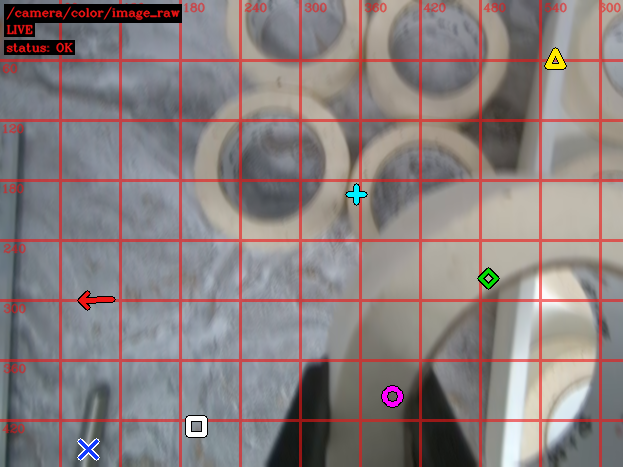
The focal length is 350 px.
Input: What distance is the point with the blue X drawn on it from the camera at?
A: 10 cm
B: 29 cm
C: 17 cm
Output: B: 29 cm
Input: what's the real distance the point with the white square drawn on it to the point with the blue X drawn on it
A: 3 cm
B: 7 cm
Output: B: 7 cm
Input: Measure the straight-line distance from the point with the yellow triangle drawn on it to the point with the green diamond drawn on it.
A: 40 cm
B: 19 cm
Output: B: 19 cm
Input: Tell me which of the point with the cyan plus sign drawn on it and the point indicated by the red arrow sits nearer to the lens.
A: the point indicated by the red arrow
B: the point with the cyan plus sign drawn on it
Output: B: the point with the cyan plus sign drawn on it
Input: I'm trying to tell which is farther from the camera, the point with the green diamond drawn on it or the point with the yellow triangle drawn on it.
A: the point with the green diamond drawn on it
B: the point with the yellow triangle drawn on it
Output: B: the point with the yellow triangle drawn on it
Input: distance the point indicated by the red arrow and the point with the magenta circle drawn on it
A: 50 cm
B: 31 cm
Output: B: 31 cm
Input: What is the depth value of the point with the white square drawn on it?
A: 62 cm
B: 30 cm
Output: B: 30 cm
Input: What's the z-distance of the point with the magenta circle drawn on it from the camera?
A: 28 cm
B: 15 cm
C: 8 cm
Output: C: 8 cm
